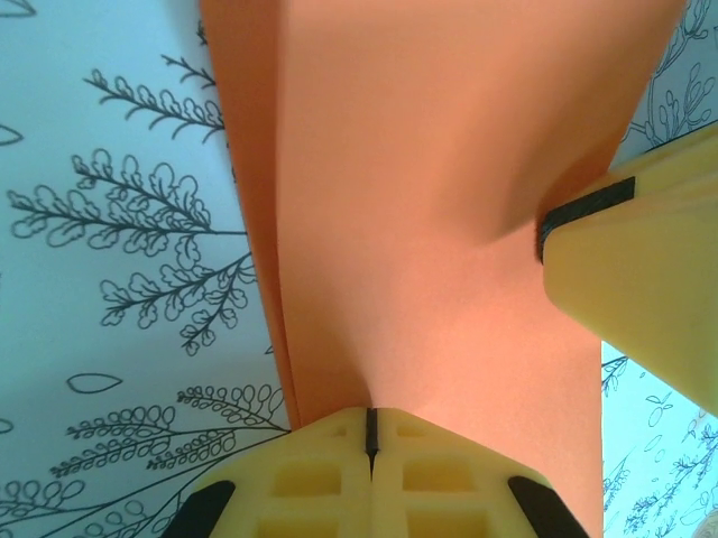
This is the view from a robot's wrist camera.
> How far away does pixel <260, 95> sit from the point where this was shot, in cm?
6.9 cm
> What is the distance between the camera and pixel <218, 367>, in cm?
7.6 cm
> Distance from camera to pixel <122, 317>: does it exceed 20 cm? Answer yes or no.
no
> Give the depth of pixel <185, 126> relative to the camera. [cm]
6.5 cm
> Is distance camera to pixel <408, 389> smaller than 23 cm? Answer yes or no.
yes
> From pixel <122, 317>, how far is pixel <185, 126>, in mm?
31 mm
